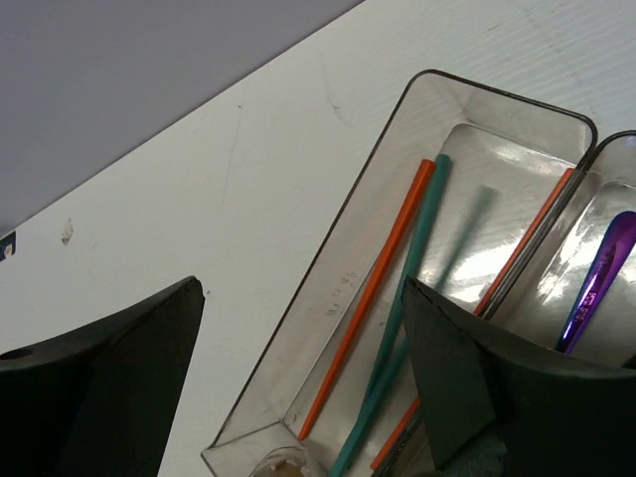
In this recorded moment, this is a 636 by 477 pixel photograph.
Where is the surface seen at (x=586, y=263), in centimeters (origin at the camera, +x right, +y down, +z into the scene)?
(12.3, 0.9, 17.7)

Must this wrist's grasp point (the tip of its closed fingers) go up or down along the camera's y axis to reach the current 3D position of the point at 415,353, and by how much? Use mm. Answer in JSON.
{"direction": "down", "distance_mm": 21}

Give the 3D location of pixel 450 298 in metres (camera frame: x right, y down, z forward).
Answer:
(0.071, 0.029, 0.209)

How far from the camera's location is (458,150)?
0.710 ft

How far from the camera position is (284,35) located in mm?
289

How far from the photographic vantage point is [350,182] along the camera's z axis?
254mm

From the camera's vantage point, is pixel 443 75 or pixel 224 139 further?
pixel 224 139

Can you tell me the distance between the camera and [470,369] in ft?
0.28

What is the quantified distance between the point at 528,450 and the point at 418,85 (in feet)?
0.50

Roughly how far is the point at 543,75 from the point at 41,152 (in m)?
0.45

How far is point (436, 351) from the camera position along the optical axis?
0.361ft

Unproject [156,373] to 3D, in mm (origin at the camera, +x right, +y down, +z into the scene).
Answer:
(-46, 36, 109)

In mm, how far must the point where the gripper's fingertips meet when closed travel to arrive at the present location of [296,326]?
76

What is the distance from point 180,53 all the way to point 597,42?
0.27 metres

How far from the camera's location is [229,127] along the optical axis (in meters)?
0.33

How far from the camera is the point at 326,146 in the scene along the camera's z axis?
10.53 inches

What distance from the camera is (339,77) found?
10.55 inches

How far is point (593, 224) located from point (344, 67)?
18.1cm

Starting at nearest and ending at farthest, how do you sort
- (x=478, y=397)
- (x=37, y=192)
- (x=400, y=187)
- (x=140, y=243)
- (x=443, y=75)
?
1. (x=478, y=397)
2. (x=443, y=75)
3. (x=400, y=187)
4. (x=140, y=243)
5. (x=37, y=192)

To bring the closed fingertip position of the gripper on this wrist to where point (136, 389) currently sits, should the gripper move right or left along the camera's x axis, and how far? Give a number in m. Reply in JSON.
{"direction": "left", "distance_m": 0.040}

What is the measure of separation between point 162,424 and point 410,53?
23.7cm

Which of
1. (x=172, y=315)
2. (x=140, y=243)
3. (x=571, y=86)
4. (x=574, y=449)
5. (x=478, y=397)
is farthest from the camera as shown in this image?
(x=140, y=243)

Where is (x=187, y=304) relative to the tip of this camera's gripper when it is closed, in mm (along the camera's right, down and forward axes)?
(-39, 4, -16)

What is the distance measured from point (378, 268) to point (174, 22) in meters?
0.22

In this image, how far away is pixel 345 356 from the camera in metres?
0.24

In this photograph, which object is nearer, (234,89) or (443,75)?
(443,75)

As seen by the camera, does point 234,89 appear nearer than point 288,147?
No
